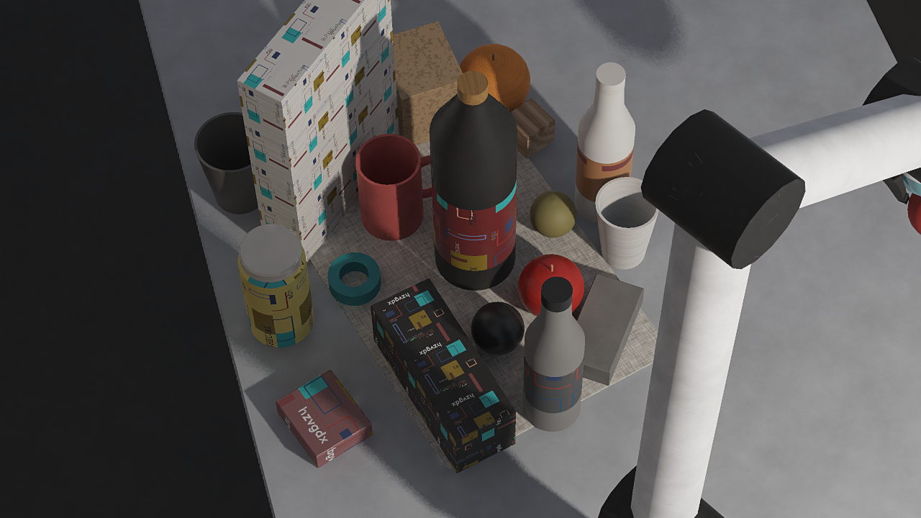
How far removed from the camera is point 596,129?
7.311 feet

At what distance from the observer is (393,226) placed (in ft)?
7.615

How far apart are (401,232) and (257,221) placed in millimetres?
163

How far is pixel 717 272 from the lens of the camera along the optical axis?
156.5 cm

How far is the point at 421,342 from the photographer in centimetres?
219.2

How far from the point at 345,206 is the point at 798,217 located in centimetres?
49.9

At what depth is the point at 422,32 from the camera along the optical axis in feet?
7.820

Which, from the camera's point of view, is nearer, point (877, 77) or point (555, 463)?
point (555, 463)

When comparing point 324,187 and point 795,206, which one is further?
point 324,187

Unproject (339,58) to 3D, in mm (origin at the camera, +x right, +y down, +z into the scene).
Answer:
(-121, -202, 2155)

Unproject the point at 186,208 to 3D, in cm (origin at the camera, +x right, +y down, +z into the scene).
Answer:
(-39.9, -7.3, 311.6)

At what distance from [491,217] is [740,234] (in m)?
0.732

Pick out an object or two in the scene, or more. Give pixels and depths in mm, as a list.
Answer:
- ball [497,328]: 2222 mm

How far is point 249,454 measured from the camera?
9.508ft

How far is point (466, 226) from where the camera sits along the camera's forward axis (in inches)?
86.83

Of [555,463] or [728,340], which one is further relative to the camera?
[555,463]

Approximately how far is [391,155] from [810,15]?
549 mm

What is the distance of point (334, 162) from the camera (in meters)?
2.268
